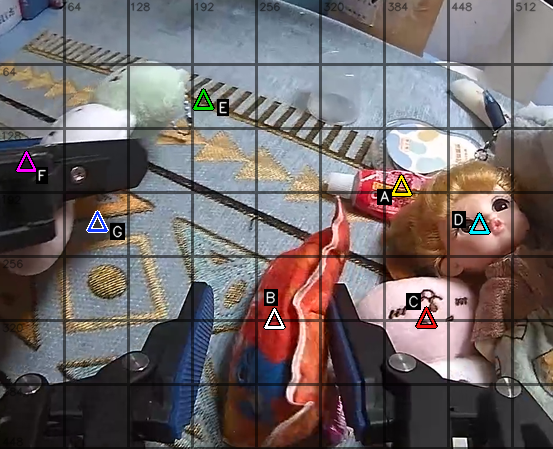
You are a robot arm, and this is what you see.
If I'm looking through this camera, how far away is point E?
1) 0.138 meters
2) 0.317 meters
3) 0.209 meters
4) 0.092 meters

3

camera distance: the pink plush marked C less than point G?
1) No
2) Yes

2

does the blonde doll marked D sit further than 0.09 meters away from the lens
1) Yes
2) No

1

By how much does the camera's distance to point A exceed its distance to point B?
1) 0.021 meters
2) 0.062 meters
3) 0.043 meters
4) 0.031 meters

2

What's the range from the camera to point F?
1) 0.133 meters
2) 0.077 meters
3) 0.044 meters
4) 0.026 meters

2

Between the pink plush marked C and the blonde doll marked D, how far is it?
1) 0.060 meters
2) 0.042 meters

2

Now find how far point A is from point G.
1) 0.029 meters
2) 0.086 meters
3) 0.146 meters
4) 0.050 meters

3

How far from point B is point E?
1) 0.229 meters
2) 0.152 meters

2

